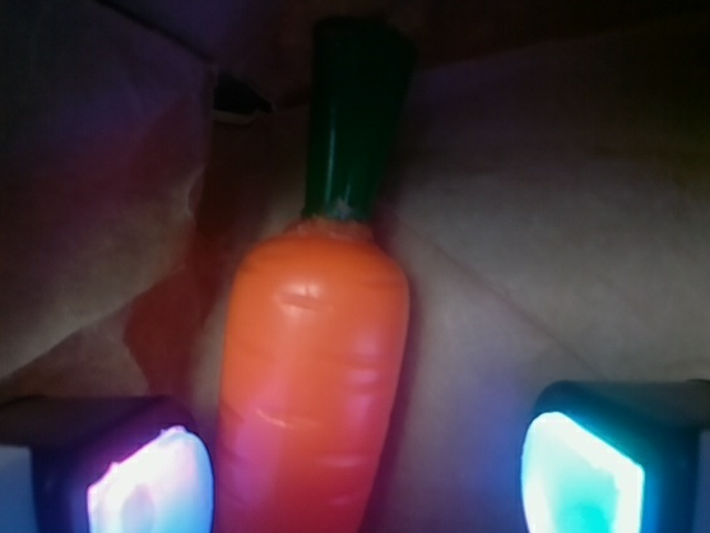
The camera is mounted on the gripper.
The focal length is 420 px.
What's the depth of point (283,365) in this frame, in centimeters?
7.7 cm

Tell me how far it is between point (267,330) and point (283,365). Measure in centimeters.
0.7 cm

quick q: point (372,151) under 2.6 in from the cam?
no

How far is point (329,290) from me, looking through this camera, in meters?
0.076 m

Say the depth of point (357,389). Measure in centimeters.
7.8 cm

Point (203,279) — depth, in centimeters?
10.4 cm

